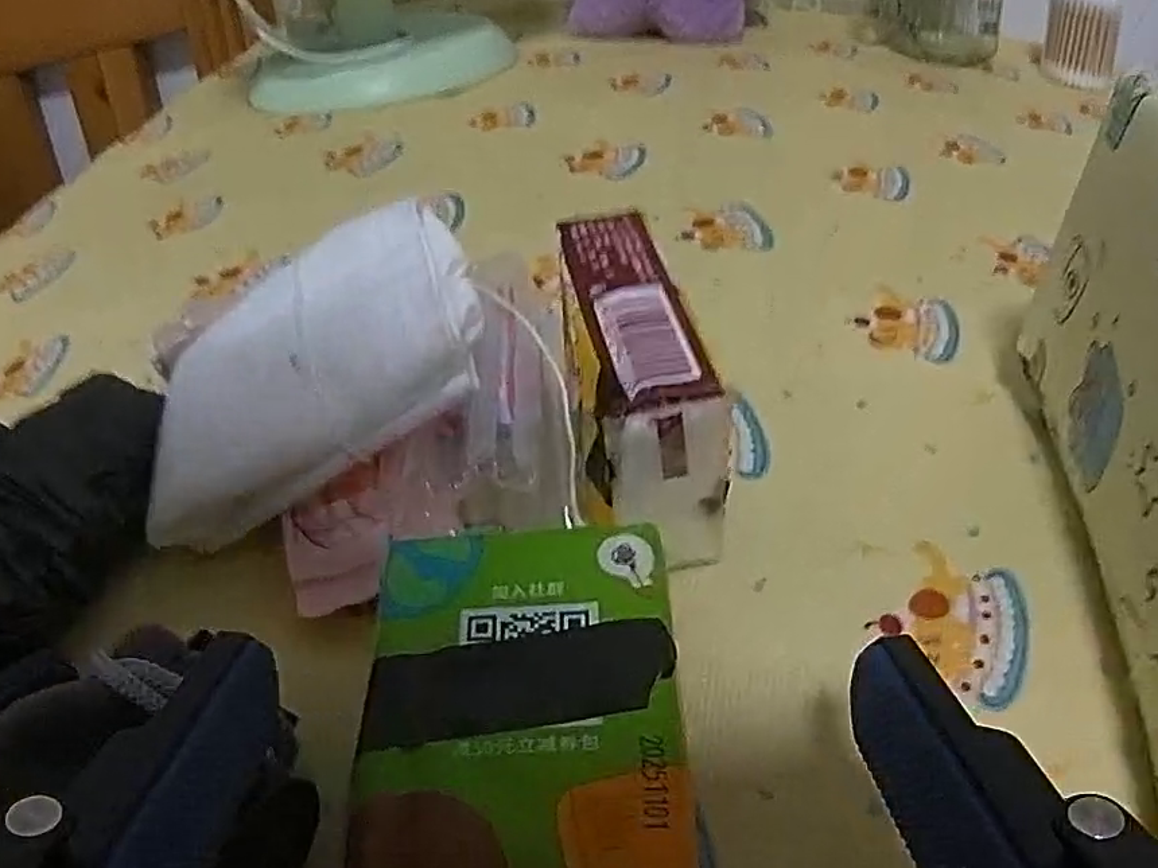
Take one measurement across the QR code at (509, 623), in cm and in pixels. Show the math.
True size ≈ 2.3 cm
Opposite edges: (461, 627), (598, 617)
Size in pixels = √((598 - 461)² + (627 - 617)²) = 137 px
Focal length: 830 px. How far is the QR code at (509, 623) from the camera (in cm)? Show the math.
Distance = focal length · true size / size in pixels = 830 · 2.3 / 137 = 13.9 cm
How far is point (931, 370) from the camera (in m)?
0.226
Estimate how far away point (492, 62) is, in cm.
47.0
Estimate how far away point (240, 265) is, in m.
0.300
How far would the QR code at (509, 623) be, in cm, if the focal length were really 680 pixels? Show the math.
Distance = focal length · true size / size in pixels = 680 · 2.3 / 137 = 11.4 cm
